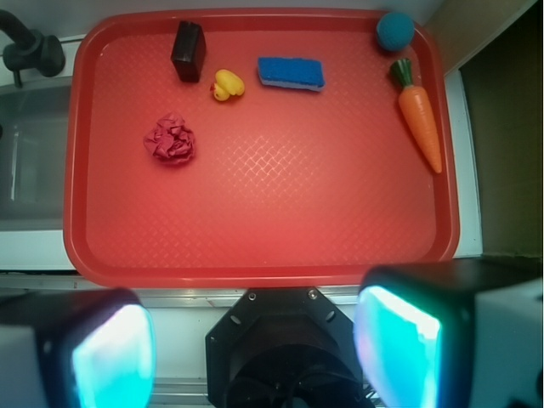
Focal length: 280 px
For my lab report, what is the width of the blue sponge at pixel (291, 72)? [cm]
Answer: 3.0 cm
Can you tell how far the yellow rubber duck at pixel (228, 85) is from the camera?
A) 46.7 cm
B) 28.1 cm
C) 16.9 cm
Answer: B
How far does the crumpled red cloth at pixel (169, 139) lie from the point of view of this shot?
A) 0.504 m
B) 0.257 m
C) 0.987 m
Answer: B
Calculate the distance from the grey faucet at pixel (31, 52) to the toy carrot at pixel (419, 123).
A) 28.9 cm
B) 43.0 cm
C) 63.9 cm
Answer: B
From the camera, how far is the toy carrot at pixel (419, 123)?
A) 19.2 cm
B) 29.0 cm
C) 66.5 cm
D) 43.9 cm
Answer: B
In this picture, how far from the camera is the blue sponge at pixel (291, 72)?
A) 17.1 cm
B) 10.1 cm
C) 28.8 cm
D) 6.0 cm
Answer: C
